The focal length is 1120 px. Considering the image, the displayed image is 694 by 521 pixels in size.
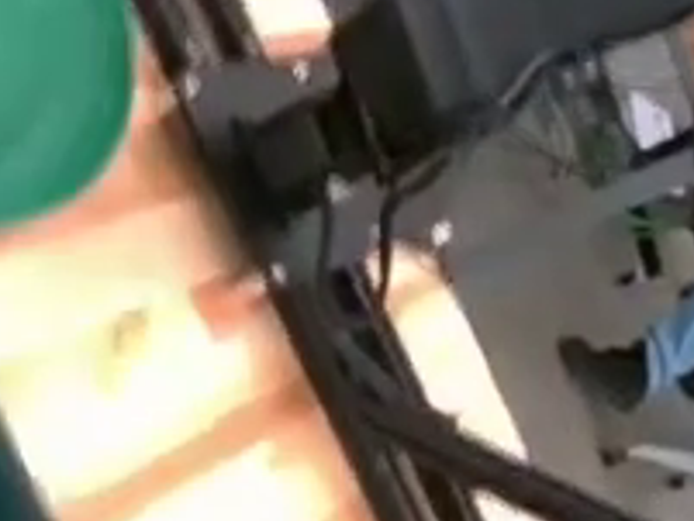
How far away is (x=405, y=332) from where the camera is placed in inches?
27.58

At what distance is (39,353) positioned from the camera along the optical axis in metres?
0.480

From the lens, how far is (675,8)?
538mm

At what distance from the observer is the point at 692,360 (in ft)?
9.521

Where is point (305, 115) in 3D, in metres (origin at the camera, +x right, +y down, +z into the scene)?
(-0.021, -0.073, 0.592)

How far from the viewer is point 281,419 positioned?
0.587m

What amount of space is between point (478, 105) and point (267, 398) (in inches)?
7.26

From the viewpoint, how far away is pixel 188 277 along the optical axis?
572 mm

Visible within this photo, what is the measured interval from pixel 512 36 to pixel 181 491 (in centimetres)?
26.4

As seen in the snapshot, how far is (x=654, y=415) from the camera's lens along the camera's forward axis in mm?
3217

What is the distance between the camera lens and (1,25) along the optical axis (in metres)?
0.515

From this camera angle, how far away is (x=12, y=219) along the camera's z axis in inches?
17.90

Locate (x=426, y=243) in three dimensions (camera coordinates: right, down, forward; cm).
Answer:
(5.2, -1.0, 73.3)

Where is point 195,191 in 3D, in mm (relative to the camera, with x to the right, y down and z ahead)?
(-80, -35, 602)
